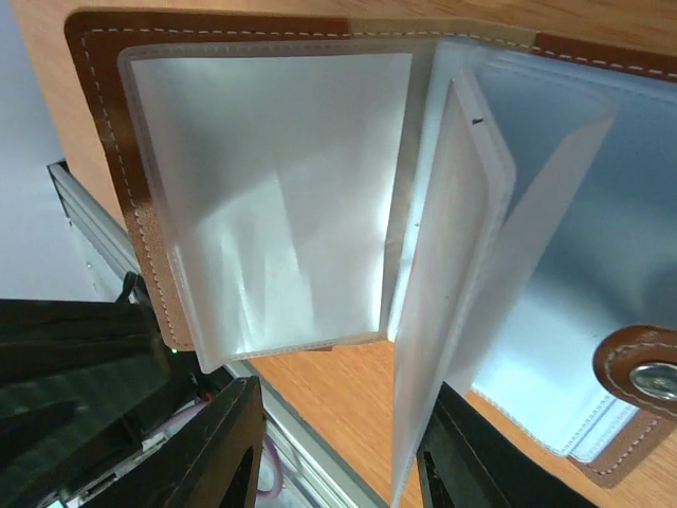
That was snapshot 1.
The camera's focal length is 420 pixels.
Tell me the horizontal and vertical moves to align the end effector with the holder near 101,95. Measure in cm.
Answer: 5.1 centimeters to the left, 6.3 centimeters up
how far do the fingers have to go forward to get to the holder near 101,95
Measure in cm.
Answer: 2.3 centimeters
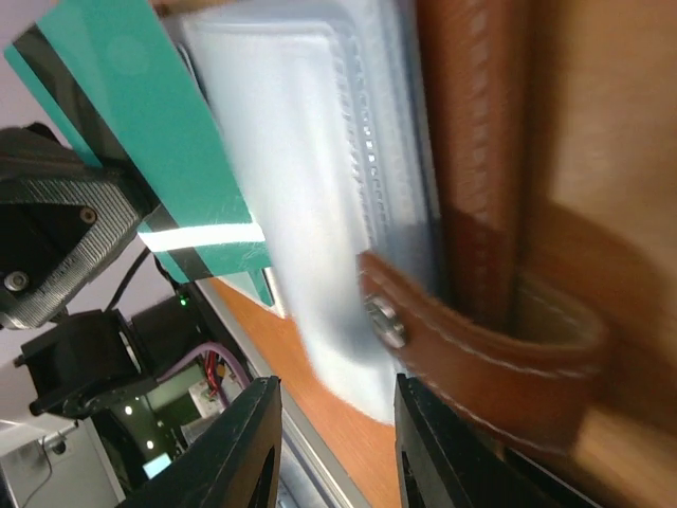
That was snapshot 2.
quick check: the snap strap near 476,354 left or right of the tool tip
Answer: Right
